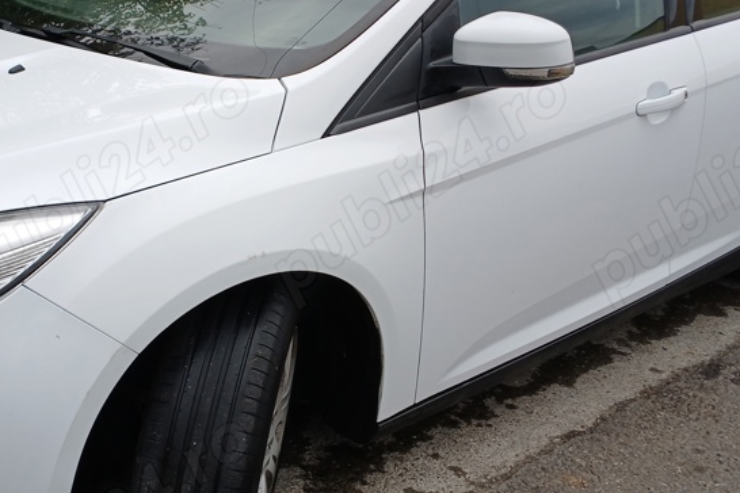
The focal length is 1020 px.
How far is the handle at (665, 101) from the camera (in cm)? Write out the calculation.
Edge pixels: (635, 112), (688, 94)
True size ≈ 13.9 cm
Size in pixels = √((688 - 635)² + (112 - 94)²) = 56 px
Distance from the camera = focal length · true size / size in pixels = 1020 · 13.9 / 56 = 253.2 cm
